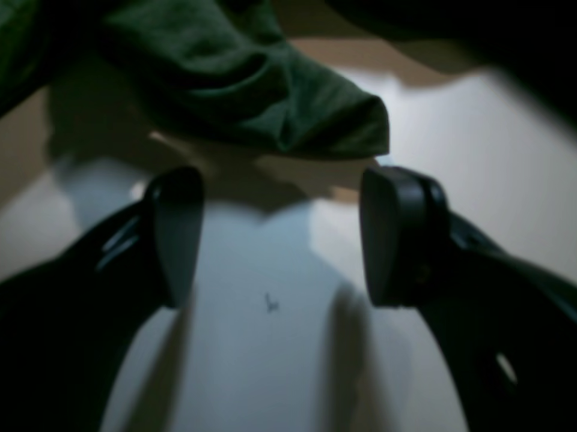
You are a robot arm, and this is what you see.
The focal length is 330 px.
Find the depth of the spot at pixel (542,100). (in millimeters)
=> About 146mm.
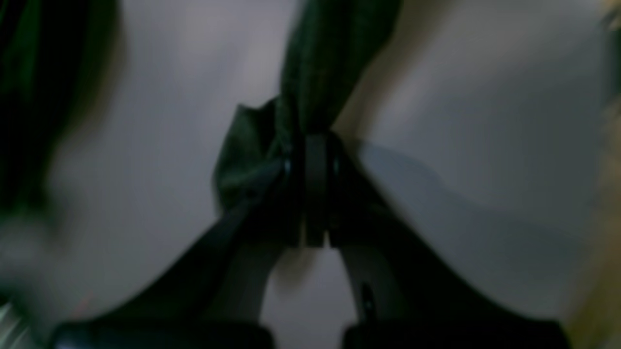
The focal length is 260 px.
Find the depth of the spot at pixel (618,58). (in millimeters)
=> About 83mm.
